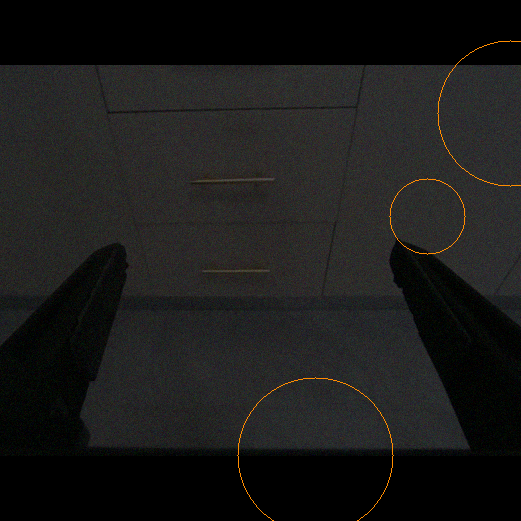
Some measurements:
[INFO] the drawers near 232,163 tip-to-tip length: 0.408 m.
